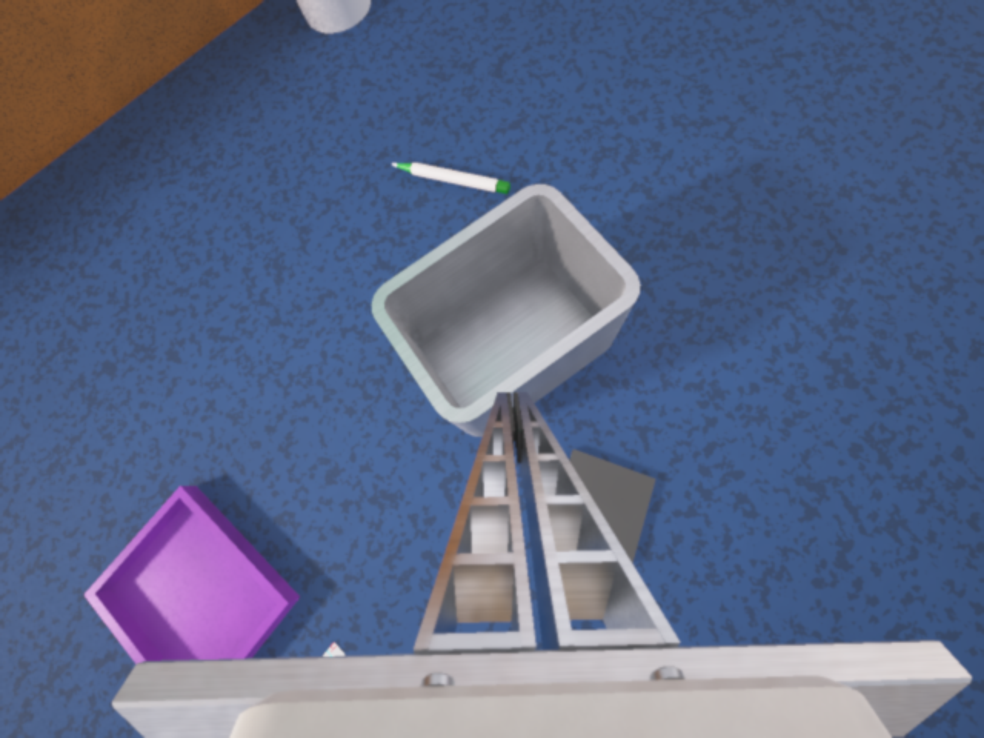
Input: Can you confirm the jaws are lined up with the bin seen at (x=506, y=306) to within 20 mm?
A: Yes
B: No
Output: B
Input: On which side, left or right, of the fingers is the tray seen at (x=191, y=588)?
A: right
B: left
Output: B
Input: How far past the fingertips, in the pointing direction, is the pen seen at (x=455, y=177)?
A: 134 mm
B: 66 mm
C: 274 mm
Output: C
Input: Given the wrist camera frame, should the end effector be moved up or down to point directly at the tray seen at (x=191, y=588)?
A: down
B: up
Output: A
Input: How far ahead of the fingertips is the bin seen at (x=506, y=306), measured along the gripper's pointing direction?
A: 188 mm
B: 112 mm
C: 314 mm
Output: A
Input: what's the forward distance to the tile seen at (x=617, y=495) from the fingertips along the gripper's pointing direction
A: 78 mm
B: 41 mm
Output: A
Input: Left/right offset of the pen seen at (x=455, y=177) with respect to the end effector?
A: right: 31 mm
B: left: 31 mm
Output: B
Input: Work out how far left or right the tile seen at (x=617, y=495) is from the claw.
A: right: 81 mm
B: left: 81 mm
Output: A
